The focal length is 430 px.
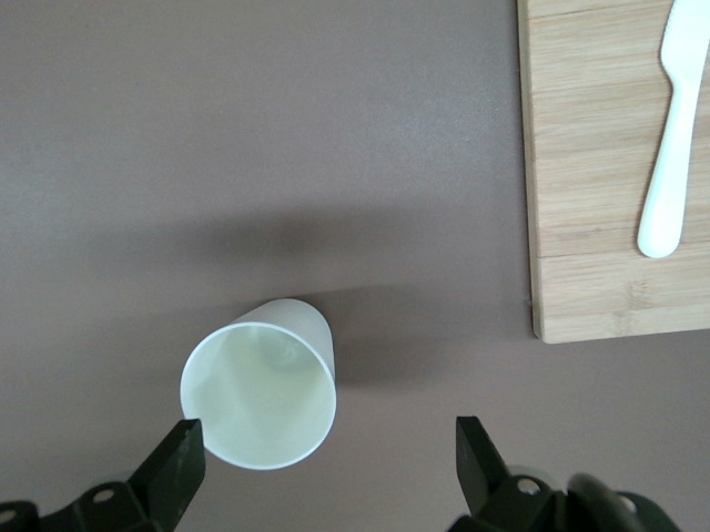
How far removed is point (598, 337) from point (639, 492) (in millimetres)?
129

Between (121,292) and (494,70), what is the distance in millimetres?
270

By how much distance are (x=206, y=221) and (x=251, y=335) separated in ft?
0.26

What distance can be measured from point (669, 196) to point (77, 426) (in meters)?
0.41

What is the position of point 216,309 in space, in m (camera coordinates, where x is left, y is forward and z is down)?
(0.092, 0.281, 0.027)

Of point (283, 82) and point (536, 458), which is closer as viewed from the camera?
point (283, 82)

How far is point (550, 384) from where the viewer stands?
283 mm

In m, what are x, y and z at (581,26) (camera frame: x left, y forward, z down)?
(-0.121, 0.229, -0.130)

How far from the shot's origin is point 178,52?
25.0 centimetres

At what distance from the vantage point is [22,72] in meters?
0.26

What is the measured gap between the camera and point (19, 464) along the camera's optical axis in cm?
30.7

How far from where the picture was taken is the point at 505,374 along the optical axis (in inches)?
11.12

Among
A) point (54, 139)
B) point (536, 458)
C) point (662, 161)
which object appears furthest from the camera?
point (536, 458)

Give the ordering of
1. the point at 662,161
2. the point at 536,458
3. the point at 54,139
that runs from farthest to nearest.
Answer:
the point at 536,458 → the point at 54,139 → the point at 662,161

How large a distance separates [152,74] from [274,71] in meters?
0.07

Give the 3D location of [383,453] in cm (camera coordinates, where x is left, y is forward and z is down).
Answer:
(-1.8, 29.7, 12.9)

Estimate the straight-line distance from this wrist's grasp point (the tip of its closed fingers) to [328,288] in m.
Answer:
0.12

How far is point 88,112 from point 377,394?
0.834 ft

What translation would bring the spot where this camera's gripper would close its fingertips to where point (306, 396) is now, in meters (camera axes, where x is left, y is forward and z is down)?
(0.019, 0.089, 0.016)

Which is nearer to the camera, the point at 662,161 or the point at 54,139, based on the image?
the point at 662,161

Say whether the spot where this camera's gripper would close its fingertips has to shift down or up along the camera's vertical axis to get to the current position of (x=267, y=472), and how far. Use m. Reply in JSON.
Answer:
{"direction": "down", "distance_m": 0.086}

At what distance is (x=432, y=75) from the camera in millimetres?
249

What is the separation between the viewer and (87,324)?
0.28 m

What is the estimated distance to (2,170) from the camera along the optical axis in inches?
10.51

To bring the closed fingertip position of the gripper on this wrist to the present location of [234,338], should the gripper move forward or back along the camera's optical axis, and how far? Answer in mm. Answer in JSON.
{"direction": "forward", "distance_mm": 97}

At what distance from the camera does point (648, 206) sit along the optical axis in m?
0.24

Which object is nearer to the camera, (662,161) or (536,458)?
(662,161)
